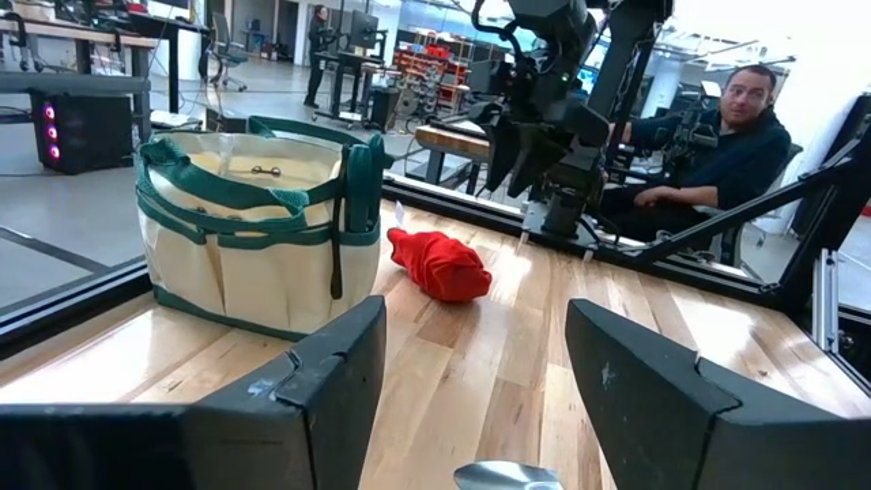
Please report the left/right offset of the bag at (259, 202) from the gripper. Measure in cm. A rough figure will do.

14 cm left

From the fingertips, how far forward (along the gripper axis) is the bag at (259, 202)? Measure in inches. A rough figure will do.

8 in

